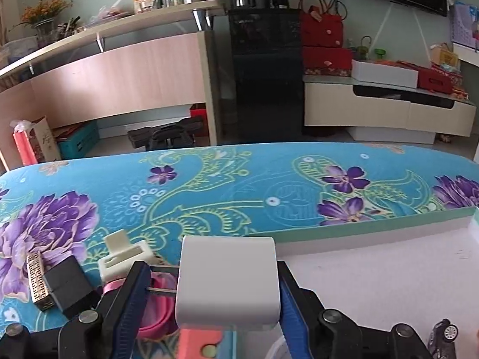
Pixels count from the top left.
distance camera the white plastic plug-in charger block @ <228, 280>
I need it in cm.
The distance from the camera to the white plastic plug-in charger block @ <228, 280> is 10.1 cm.
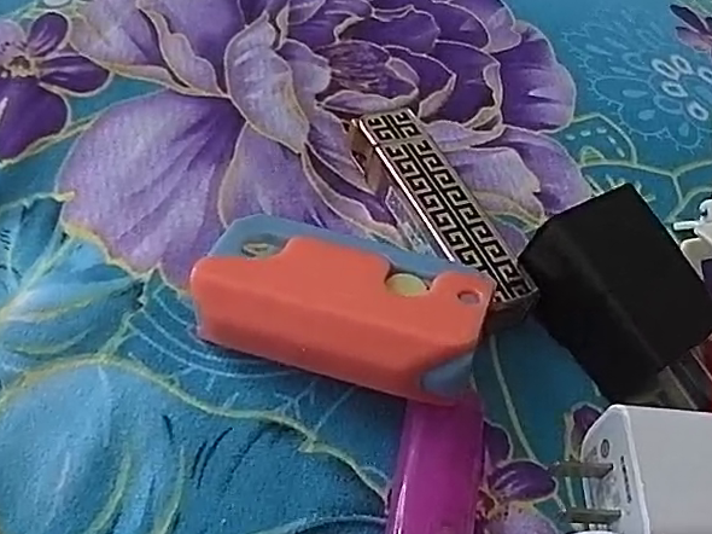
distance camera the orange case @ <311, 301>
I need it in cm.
The distance from the camera to the orange case @ <311, 301> is 16.8 cm.
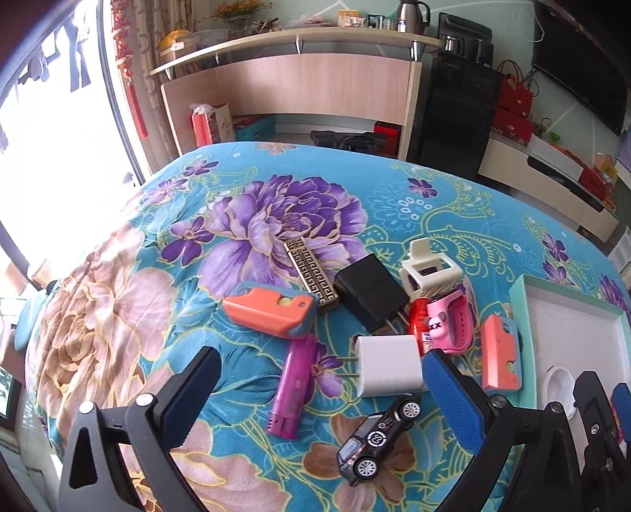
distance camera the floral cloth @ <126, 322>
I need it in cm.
The distance from the camera to the floral cloth @ <126, 322> is 18.2 cm.
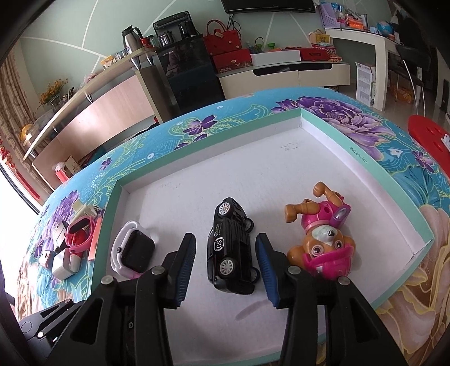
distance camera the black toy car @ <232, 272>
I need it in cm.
The distance from the camera to the black toy car @ <232, 272> is 9.3 cm.
